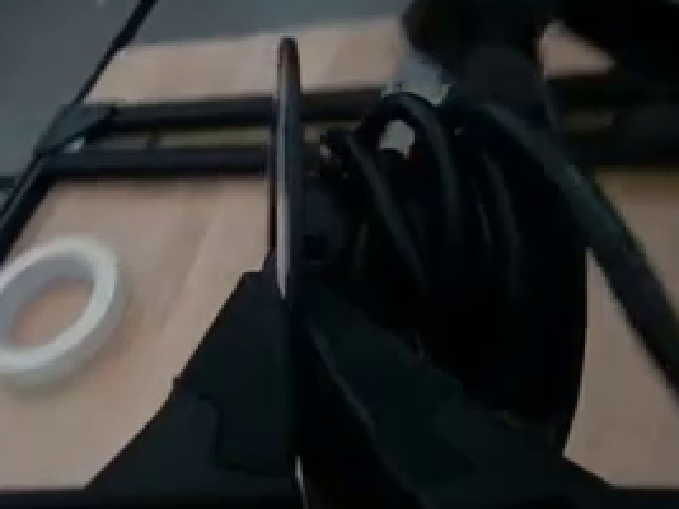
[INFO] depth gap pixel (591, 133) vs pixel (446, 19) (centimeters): 8
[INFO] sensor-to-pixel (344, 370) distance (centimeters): 8
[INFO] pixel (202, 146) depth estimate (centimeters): 62
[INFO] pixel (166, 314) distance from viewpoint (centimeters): 53
